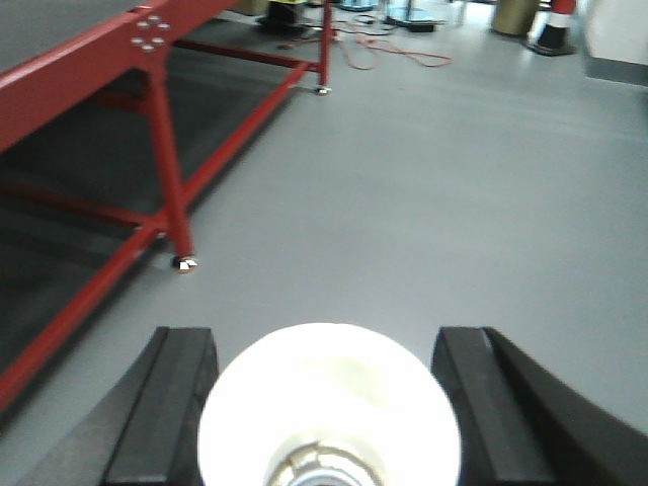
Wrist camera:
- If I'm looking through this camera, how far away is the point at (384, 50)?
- About 344 cm from the camera.
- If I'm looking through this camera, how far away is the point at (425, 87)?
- About 291 cm from the camera.
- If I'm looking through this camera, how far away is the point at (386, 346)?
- About 13 cm from the camera.
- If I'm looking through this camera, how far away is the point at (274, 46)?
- About 332 cm from the camera.
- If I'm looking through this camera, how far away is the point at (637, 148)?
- About 247 cm from the camera.
